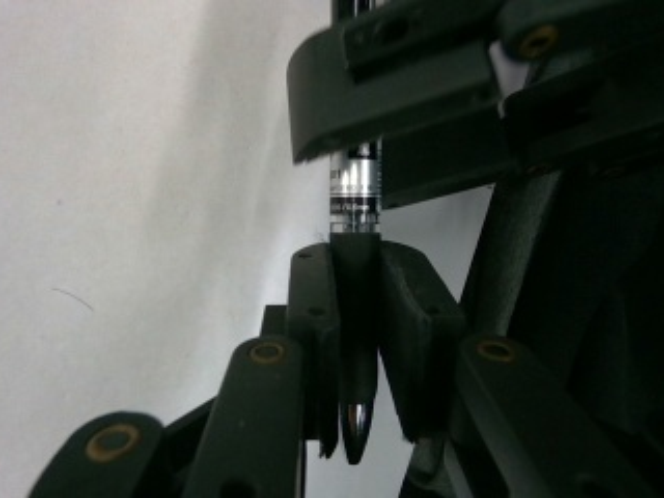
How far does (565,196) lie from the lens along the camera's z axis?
23.1cm

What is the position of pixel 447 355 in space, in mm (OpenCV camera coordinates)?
(18, 17, 70)

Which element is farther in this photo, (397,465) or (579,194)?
(579,194)

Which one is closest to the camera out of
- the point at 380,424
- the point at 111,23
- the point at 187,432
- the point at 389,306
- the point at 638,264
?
the point at 187,432

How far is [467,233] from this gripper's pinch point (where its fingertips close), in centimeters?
7.2

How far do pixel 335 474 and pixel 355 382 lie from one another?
0.301 feet

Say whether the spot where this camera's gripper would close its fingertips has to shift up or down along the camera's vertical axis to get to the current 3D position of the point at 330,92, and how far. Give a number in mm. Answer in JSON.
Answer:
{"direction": "up", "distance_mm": 34}

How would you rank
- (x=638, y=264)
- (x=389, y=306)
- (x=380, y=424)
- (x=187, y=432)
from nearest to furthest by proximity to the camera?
1. (x=187, y=432)
2. (x=389, y=306)
3. (x=380, y=424)
4. (x=638, y=264)

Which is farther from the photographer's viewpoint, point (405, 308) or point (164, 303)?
point (164, 303)

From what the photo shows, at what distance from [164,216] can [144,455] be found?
11.1 centimetres

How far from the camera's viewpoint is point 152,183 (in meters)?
0.149

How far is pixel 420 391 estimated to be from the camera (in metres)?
0.072

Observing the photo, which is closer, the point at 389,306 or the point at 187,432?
the point at 187,432

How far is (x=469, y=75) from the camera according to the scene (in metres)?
0.073

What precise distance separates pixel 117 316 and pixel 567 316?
209mm

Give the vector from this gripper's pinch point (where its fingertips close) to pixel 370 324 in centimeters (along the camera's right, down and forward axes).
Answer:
(0.2, 0.8, -2.3)

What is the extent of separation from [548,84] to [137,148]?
123 millimetres

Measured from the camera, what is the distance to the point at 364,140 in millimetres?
84

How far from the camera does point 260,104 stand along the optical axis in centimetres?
15.4

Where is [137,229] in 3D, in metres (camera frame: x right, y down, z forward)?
(-0.065, -0.007, 0.149)

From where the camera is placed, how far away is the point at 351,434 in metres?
0.093

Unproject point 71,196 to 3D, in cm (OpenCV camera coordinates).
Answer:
(-8.6, -1.7, 14.5)

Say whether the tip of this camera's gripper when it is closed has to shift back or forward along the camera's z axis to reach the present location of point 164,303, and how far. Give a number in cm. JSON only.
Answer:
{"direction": "forward", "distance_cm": 3.8}

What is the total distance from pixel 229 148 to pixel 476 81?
0.100 m

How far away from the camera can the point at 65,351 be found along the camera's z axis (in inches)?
5.78

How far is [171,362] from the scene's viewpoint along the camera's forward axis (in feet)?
0.501

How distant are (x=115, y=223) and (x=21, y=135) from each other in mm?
40
